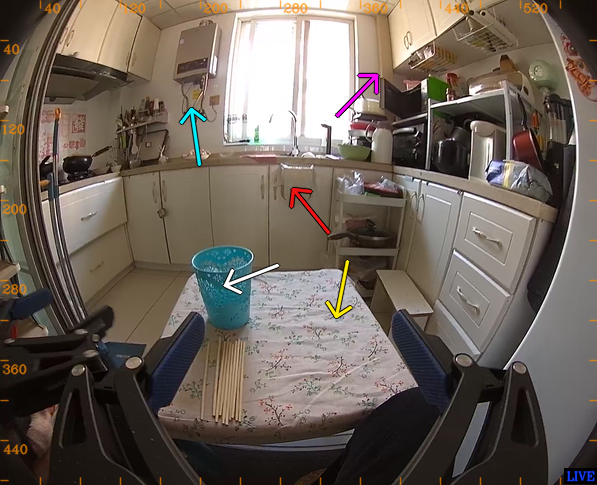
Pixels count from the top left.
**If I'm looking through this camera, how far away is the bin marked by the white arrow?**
~42.5 cm

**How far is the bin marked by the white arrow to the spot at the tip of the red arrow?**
~86.3 cm

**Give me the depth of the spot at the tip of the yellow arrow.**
~53.8 cm

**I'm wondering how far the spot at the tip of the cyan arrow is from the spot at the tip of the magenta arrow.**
~160.8 cm

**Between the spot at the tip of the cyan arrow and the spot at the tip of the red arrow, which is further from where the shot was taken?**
The spot at the tip of the cyan arrow

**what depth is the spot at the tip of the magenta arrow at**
~144.9 cm

